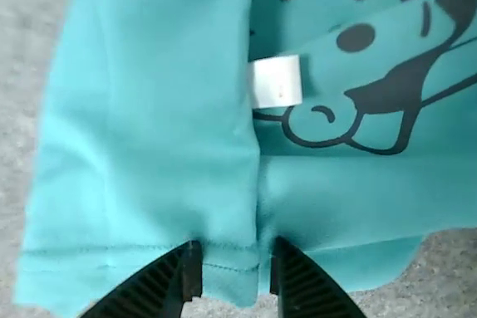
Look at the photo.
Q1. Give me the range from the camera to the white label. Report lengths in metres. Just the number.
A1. 0.115

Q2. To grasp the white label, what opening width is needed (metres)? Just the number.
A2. 0.015

